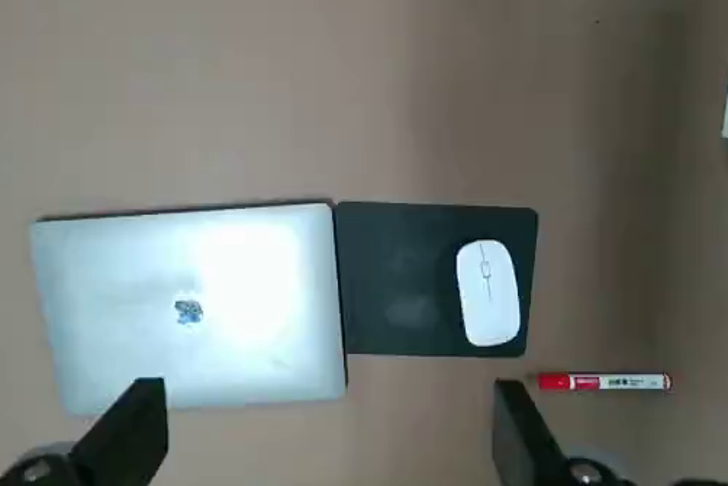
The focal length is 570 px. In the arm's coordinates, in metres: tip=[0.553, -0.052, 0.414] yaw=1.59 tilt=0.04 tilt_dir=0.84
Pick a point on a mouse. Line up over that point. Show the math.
Mouse: at (487, 287)
Going straight down, the gripper lands at: (349, 191)
Offset right in the image ≈ 0.137 m
Offset up in the image ≈ -0.096 m
Image right, in the arm's axes = (cos(yaw), sin(yaw)) = (cos(1.59), sin(1.59)) = (-0.019, 1.000)
Image up, in the arm's axes = (-sin(yaw), cos(yaw)) = (-1.000, -0.019)
Move = offset right × image right + offset up × image up = 0.137 × (-0.019, 1.000) + (-0.096) × (-1.000, -0.019) = (0.093, 0.139) m
Goal = tip + move = (0.553, -0.052) + (0.093, 0.139) = (0.646, 0.087) m
Length of the move = √(0.093² + 0.139²) = 0.167 m
Lined up before moving (within 0.02 m)? 0.167 ≥ 0.02, so no
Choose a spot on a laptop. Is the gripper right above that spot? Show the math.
Laptop: at (213, 302)
Going straight down, the gripper lands at: (349, 191)
Offset right in the image ≈ -0.140 m
Offset up in the image ≈ -0.112 m
Image right, in the arm's axes = (cos(yaw), sin(yaw)) = (cos(1.59), sin(1.59)) = (-0.019, 1.000)
Image up, in the arm's axes = (-sin(yaw), cos(yaw)) = (-1.000, -0.019)
Move = offset right × image right + offset up × image up = -0.140 × (-0.019, 1.000) + (-0.112) × (-1.000, -0.019) = (0.115, -0.138) m
Goal = tip + move = (0.553, -0.052) + (0.115, -0.138) = (0.668, -0.190) m
Length of the move = √(0.115² + (-0.138)²) = 0.180 m
Lined up (within 0.02 m)? 0.180 ≥ 0.02, so no
